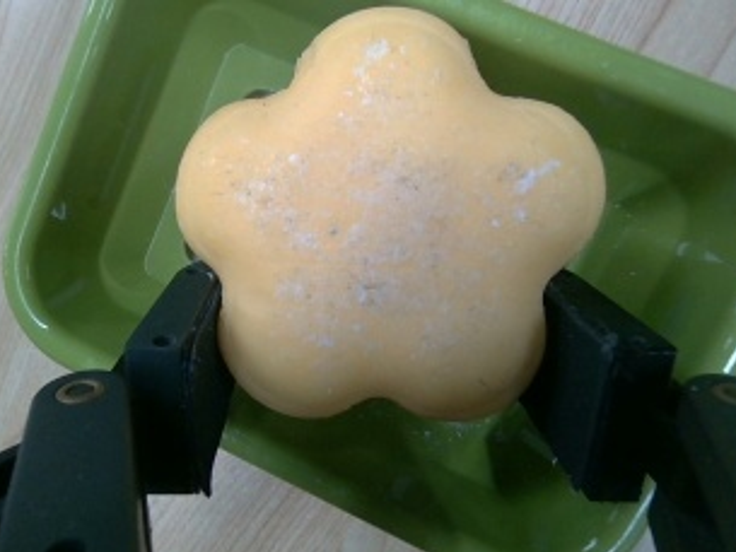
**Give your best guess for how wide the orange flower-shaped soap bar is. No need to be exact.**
approx. 2 inches

